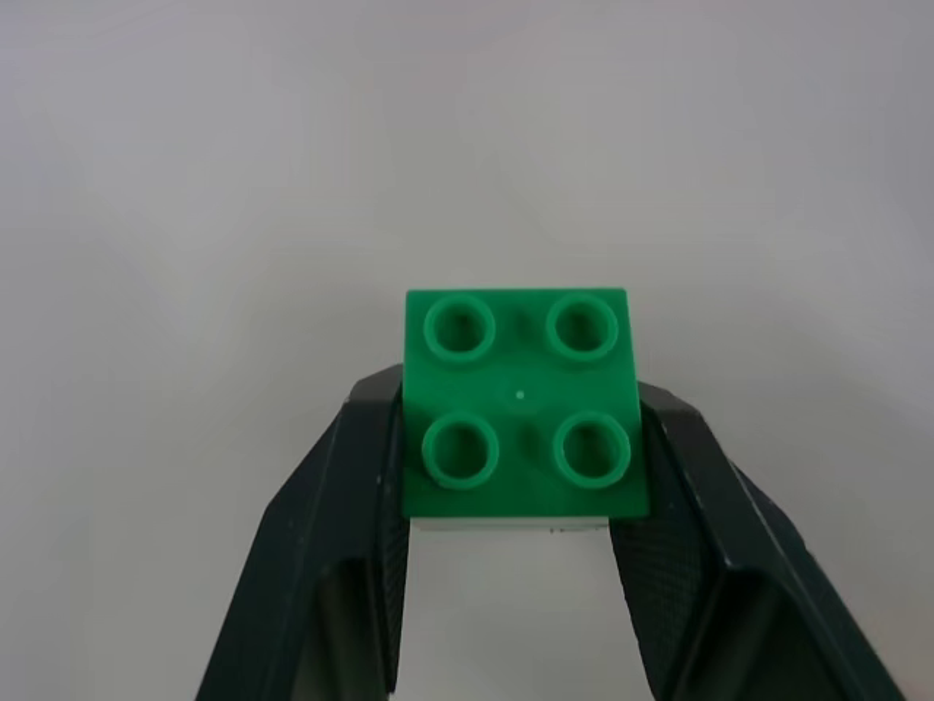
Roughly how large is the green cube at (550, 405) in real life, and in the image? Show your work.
Actual span ≈ 3.1 cm
Edges: (403, 405), (639, 405)
Apparent span = 639 - 403 = 236 px
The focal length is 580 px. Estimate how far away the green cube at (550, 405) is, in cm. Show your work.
Distance = focal length × actual span / apparent span = 580 × 3.1 / 236 = 7.6 cm
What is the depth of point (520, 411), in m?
0.078
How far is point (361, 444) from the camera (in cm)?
6.8
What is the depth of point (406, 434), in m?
0.077
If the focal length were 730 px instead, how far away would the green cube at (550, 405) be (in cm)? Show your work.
Distance = focal length × actual span / apparent span = 730 × 3.1 / 236 = 9.6 cm
